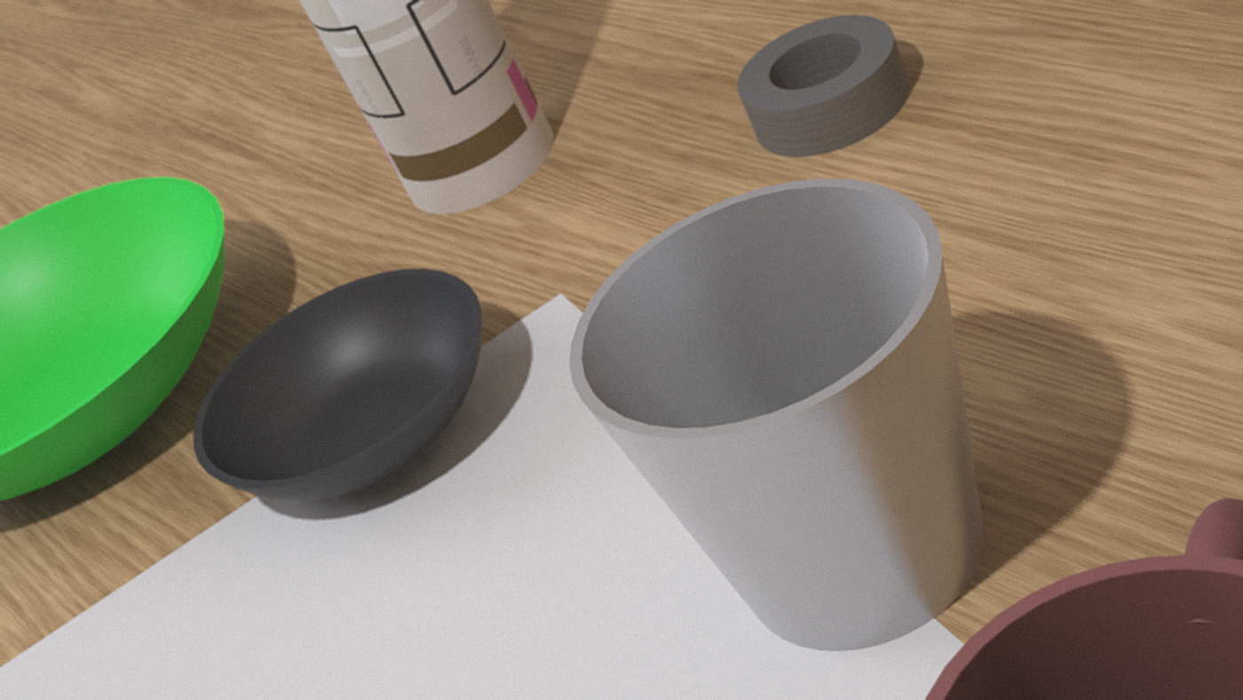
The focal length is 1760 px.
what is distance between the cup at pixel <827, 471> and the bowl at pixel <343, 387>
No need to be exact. Roughly 25 cm in a straight line.
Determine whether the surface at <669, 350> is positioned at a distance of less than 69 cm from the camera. yes
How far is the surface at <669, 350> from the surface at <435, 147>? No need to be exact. Somewhere around 23 cm.
